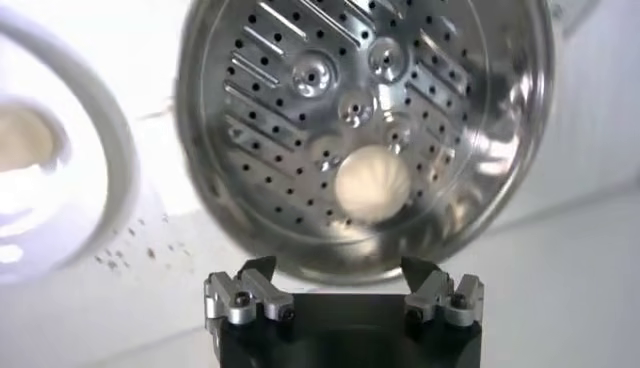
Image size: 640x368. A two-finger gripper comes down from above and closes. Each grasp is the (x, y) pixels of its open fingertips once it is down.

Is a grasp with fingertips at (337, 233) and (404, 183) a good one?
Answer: No

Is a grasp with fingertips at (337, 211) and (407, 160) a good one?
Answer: Yes

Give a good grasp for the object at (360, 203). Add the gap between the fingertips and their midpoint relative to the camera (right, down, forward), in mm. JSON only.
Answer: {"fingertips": [[336, 213], [405, 152]], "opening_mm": 90, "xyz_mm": [46, -2, 323]}

